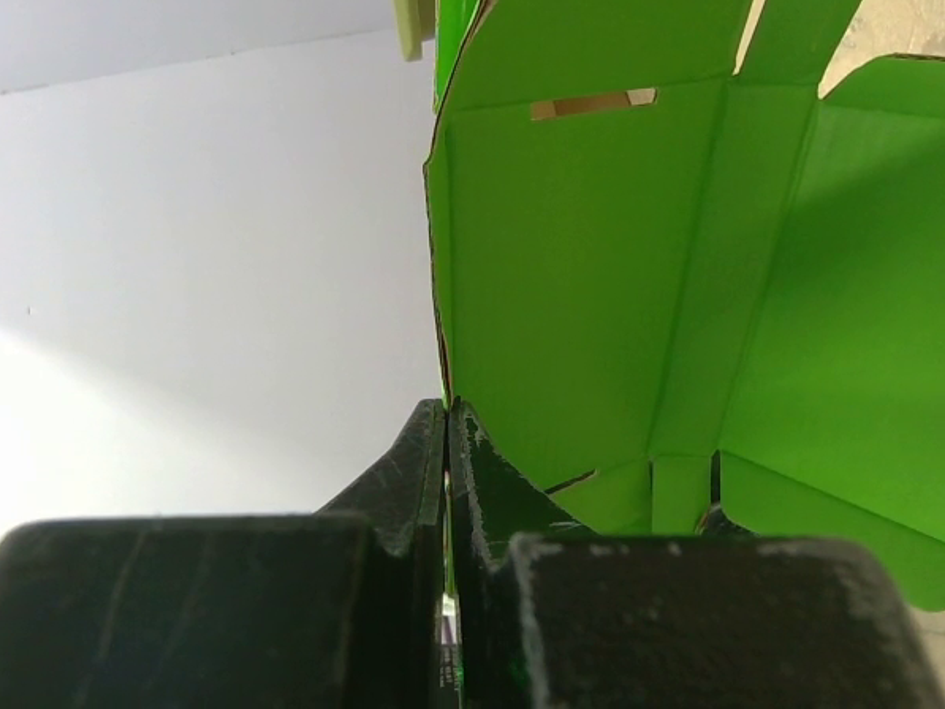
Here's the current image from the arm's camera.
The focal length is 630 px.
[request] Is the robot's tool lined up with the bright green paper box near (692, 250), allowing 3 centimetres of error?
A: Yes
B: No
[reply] B
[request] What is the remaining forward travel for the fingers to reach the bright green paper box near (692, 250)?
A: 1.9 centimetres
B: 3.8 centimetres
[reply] B
